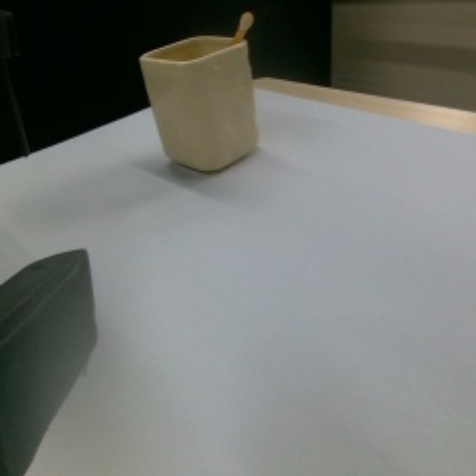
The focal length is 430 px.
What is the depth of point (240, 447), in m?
0.201
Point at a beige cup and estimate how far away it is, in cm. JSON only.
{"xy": [195, 72], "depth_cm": 36.6}
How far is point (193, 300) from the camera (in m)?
0.285
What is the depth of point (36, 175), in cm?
49.1
